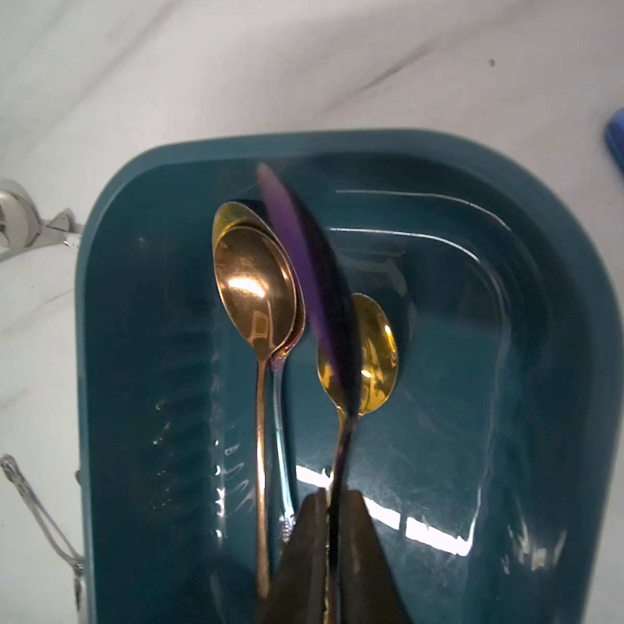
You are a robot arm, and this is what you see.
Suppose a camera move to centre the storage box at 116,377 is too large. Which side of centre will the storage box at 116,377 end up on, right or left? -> right
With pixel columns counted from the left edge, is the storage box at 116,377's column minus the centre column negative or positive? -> negative
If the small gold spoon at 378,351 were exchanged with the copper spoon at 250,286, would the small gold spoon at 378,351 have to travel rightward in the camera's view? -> no
